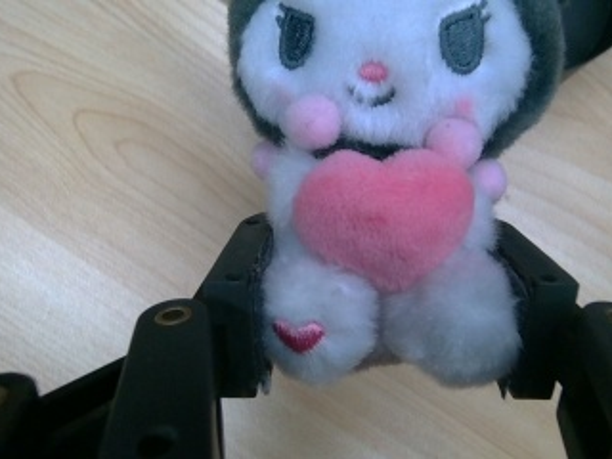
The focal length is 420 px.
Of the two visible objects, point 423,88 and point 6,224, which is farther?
point 6,224

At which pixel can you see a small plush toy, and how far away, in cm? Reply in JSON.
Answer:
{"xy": [383, 180], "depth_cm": 6.3}

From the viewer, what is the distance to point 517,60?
0.064 metres

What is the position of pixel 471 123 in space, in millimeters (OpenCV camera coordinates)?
(27, -17, 65)

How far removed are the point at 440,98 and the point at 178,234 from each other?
0.134 meters

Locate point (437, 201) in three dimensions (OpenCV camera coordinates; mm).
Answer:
(20, -4, 63)

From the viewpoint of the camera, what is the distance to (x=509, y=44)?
63 mm

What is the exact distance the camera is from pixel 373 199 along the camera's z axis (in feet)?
0.206

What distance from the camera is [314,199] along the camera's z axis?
0.068 m

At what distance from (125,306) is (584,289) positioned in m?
0.196

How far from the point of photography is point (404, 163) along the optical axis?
0.212 feet

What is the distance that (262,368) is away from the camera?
7.9cm

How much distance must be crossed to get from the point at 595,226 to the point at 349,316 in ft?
0.550

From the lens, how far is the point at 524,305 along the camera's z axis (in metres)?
0.070

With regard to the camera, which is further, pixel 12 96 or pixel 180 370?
pixel 12 96

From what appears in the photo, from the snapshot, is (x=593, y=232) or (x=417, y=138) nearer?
(x=417, y=138)

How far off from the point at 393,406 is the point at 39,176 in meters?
0.172

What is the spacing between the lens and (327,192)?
0.066 metres
